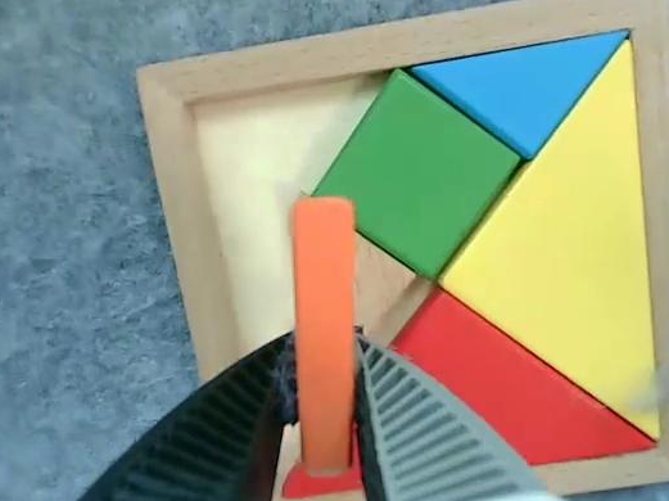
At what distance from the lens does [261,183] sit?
0.143 m

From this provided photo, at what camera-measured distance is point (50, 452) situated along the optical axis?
161 mm

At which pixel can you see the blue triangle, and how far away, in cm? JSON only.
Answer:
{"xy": [528, 84], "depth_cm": 13.0}

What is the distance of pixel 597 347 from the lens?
0.139m

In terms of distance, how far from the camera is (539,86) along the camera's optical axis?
130 mm

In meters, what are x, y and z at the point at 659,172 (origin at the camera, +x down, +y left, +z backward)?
(-0.018, -0.074, -0.133)

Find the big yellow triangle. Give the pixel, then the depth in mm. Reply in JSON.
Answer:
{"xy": [573, 258], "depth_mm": 136}

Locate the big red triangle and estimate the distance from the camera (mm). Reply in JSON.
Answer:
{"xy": [509, 379], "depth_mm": 141}

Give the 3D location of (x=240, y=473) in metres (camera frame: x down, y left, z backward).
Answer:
(0.034, 0.014, -0.088)

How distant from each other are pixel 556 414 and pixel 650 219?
5.2 centimetres

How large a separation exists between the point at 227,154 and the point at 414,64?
0.049 meters

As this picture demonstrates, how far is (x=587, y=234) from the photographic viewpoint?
0.135m

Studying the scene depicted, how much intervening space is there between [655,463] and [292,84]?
12.9 centimetres

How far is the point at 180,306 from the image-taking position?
152 millimetres

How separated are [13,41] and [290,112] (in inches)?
2.76

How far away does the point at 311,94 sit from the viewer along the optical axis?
137 millimetres

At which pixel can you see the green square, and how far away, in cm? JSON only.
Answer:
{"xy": [419, 167], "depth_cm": 13.4}

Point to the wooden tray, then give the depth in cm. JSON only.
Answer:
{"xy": [168, 206], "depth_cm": 14.0}

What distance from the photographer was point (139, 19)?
0.141 m
